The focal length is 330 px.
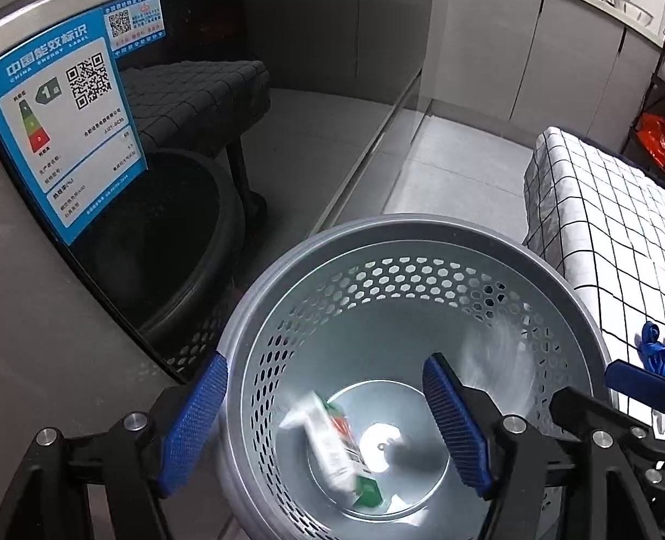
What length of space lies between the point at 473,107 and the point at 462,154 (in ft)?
0.946

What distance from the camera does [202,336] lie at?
0.202 metres

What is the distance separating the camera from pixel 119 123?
0.090 metres

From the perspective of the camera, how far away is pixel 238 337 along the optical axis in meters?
0.180

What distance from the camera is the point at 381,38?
0.343m

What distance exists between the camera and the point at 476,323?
0.946 ft

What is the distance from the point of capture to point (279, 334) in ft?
0.763

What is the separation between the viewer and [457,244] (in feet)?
0.828

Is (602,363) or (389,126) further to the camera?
(389,126)

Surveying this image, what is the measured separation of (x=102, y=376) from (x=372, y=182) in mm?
512

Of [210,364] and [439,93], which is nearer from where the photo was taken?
[210,364]

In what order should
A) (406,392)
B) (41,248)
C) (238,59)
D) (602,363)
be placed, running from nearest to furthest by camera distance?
(41,248) → (238,59) → (602,363) → (406,392)

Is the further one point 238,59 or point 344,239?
point 344,239

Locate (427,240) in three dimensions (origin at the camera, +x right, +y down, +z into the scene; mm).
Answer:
(75, -23, 255)

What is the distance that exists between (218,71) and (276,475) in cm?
24.6

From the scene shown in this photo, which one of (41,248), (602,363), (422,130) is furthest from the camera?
(422,130)

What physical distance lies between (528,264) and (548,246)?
0.484 ft

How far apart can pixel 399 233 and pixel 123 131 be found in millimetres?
201

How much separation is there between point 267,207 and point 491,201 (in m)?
0.959

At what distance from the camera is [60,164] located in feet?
0.239

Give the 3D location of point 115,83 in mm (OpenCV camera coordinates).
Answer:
(-71, -62, 80)

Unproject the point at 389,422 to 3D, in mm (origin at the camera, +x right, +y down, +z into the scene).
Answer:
(69, 183, 366)

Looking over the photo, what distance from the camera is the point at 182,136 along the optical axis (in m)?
0.126
